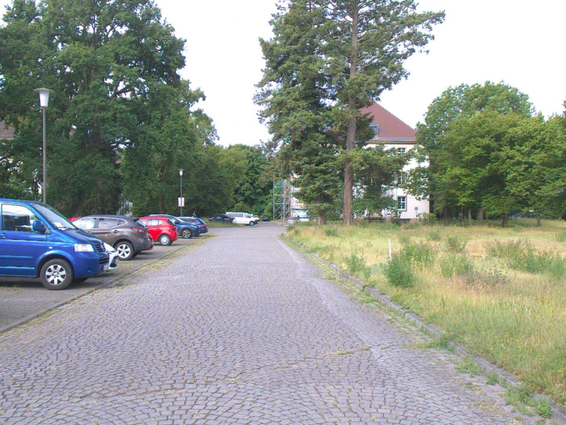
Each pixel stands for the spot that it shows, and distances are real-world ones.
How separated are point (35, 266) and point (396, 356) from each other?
9517mm

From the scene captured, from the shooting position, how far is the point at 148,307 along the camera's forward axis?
34.9 ft

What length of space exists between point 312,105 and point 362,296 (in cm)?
4466

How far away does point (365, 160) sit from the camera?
49696 mm

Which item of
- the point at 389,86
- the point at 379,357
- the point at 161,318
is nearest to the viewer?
the point at 379,357

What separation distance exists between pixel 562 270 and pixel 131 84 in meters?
52.4

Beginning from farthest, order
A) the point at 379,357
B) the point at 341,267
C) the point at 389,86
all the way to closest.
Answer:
the point at 389,86 > the point at 341,267 > the point at 379,357

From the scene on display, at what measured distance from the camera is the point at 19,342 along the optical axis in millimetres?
8129

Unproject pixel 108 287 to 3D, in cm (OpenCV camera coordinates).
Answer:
(-428, 174, 1508)

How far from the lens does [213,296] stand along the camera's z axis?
1172cm

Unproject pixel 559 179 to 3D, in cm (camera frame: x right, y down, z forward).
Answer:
(2036, -232, 4497)

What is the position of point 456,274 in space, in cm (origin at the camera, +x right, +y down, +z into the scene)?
(324, 110, 1142)

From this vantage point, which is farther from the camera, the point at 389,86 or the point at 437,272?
the point at 389,86

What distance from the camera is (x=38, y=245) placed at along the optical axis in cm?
1372

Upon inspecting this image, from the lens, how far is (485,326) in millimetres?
7357

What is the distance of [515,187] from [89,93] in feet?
143

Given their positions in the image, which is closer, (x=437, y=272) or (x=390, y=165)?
(x=437, y=272)

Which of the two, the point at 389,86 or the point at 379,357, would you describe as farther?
the point at 389,86

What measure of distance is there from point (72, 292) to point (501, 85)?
74181 mm

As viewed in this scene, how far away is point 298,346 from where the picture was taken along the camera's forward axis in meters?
7.38

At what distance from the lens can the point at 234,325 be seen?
28.6ft

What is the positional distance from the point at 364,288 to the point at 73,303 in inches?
239

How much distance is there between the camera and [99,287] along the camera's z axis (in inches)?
571
